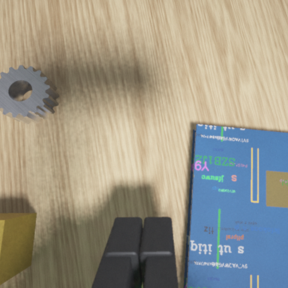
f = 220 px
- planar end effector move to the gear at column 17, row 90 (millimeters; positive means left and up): [76, 48]
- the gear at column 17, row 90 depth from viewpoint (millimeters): 127
